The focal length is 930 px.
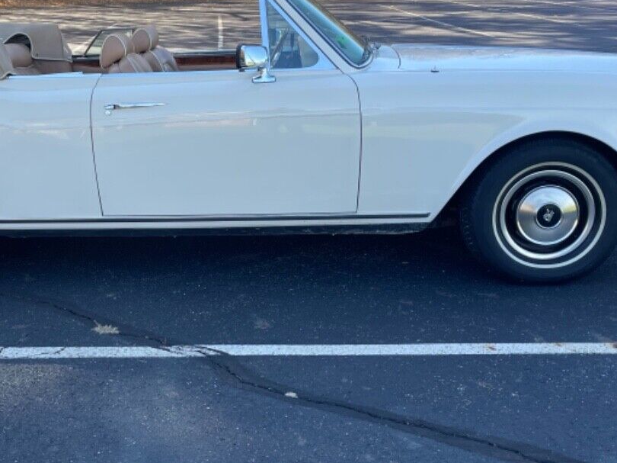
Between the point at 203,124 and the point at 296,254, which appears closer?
the point at 203,124

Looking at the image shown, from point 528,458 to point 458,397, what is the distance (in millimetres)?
453

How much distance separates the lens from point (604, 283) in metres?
4.81

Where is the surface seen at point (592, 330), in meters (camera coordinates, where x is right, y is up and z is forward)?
(1.22, -0.43, 4.22)

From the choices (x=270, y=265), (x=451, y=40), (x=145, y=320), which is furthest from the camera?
(x=451, y=40)

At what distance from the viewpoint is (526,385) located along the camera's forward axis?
12.0 ft

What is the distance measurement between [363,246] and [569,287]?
44.7 inches

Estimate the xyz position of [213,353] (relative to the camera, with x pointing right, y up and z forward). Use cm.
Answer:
(-40, -51, 387)

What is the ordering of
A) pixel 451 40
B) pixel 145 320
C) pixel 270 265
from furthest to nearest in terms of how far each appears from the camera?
pixel 451 40
pixel 270 265
pixel 145 320

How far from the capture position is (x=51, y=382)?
11.7 ft

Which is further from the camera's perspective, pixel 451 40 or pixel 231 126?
pixel 451 40

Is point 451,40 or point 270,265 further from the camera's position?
point 451,40

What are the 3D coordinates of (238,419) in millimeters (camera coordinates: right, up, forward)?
(-254, -670, 3333)

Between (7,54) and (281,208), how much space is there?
62.6 inches

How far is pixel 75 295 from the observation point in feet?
14.8

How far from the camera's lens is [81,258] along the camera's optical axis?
508 centimetres

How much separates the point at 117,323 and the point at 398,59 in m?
1.96

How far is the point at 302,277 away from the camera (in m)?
4.80

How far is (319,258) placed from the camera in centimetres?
510

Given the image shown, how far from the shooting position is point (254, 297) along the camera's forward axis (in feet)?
14.8

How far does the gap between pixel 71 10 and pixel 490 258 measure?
24.9m

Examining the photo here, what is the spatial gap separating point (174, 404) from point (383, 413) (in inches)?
30.0

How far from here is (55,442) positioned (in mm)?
3137
